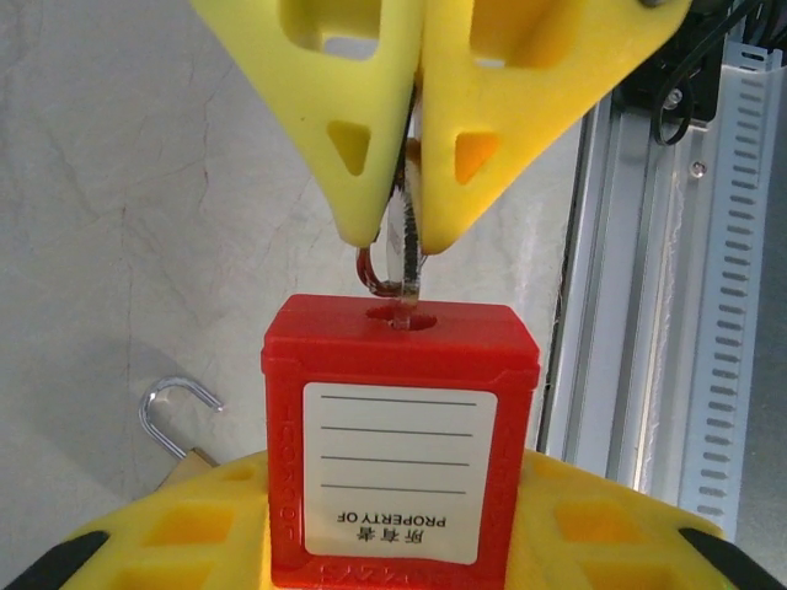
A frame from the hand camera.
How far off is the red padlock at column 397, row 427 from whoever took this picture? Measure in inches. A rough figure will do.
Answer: The depth is 3 inches.
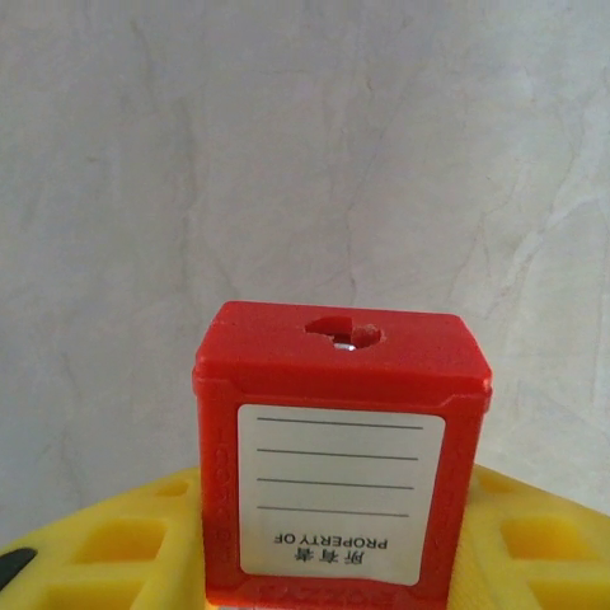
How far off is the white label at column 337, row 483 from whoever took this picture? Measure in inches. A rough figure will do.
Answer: The depth is 3 inches.
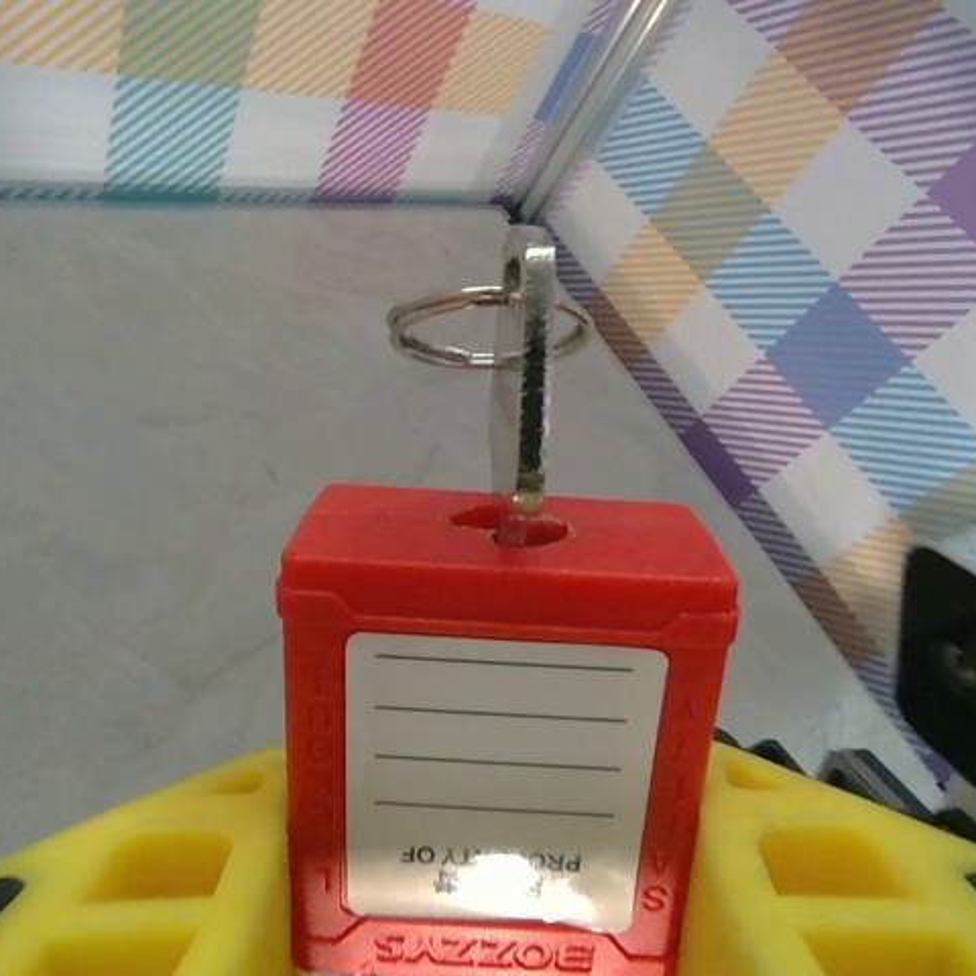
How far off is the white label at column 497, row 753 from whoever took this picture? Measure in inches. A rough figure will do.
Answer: The depth is 3 inches.
